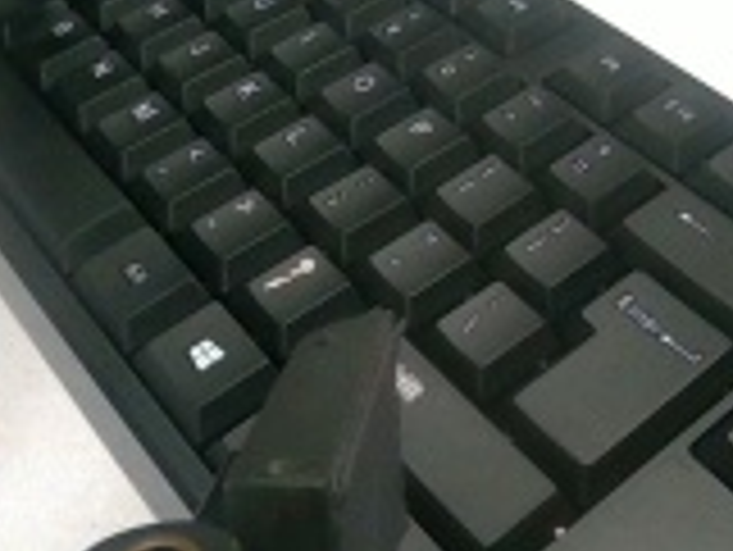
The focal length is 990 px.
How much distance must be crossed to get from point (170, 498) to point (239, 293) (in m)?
0.036

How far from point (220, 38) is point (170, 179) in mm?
42

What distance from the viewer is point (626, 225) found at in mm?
169

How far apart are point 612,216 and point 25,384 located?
0.112 m

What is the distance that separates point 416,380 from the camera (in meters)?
0.156

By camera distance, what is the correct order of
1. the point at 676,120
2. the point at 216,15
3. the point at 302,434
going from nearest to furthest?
the point at 302,434, the point at 676,120, the point at 216,15

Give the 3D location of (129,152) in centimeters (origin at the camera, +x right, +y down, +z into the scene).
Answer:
(-4.5, -2.3, 20.0)

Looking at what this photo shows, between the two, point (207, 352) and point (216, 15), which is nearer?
point (207, 352)

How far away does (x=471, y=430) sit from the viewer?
14.8 centimetres

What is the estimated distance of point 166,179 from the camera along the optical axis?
0.193 meters

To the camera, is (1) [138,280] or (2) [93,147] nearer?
(1) [138,280]

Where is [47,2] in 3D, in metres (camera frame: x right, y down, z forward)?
(-0.070, -0.061, 0.237)

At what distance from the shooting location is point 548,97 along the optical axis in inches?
7.59

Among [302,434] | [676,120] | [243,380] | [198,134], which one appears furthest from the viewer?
[198,134]

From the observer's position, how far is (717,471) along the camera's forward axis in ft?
0.461

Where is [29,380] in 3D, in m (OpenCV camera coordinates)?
(-0.061, 0.020, 0.191)

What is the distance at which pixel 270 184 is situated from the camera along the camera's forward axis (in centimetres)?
19.2

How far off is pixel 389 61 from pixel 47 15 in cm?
8.0

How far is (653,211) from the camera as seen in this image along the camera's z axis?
0.557ft

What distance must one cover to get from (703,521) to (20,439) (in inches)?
4.66

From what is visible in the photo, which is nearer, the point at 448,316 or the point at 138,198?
the point at 448,316

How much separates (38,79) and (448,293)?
109mm

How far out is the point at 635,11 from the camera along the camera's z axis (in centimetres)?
24.7
